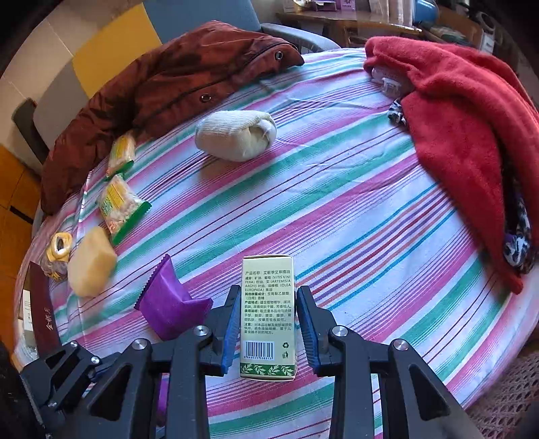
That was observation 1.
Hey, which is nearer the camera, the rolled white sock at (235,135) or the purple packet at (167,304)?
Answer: purple packet
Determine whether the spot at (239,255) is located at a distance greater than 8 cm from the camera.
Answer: Yes.
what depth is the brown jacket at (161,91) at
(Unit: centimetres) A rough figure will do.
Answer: 22
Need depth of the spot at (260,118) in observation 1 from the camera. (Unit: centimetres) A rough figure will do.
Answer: 16
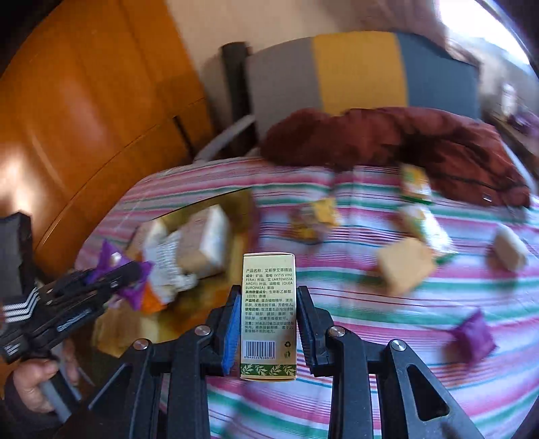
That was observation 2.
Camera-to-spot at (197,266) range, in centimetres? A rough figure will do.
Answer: 26
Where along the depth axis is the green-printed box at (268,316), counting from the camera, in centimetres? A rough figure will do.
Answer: 10
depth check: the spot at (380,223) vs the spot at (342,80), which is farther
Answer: spot at (342,80)
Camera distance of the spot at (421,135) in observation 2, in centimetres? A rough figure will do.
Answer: 28
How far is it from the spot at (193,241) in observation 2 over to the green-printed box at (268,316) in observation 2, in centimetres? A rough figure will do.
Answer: 19
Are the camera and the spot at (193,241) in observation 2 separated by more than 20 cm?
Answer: Yes.
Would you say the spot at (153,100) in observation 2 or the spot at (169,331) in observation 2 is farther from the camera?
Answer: spot at (153,100) in observation 2
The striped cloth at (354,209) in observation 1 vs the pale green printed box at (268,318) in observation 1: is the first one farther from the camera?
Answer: Yes.
